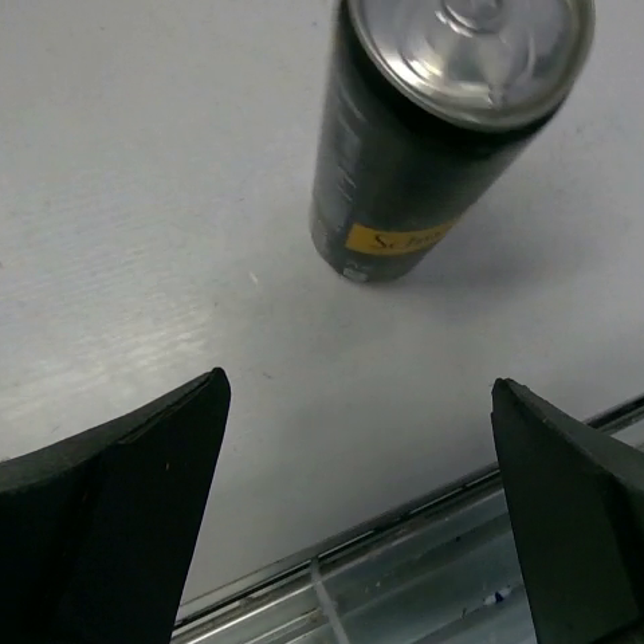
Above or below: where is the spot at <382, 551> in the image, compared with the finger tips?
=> below
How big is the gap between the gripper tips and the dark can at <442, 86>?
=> 3.2 inches
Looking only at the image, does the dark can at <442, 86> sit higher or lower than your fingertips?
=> higher
